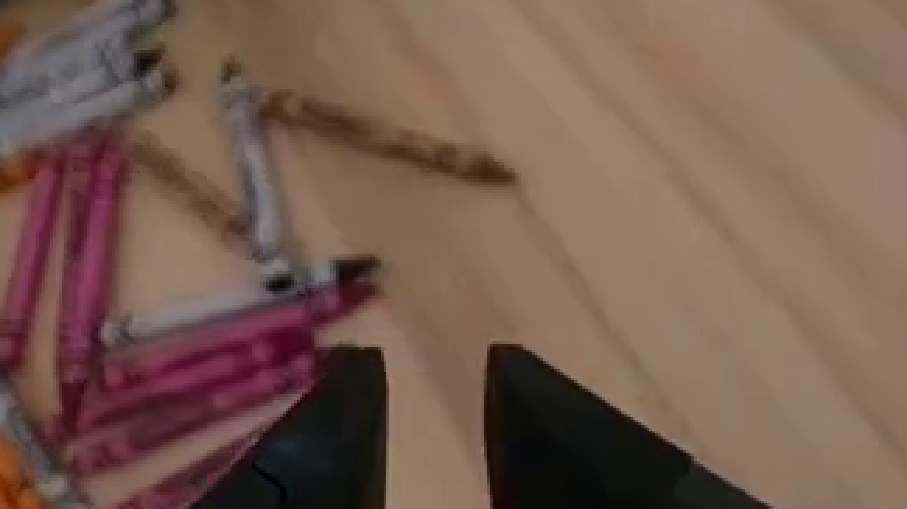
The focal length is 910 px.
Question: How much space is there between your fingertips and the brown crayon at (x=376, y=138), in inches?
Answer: 7.1 in

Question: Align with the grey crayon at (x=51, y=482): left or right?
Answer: left

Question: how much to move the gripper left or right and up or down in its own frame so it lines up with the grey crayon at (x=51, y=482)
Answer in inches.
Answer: left: 4.0 in and down: 4.3 in

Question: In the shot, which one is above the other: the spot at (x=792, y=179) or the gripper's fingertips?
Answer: the spot at (x=792, y=179)

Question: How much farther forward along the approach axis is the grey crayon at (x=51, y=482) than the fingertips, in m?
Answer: 0.131 m

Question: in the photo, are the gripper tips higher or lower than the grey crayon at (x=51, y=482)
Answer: higher

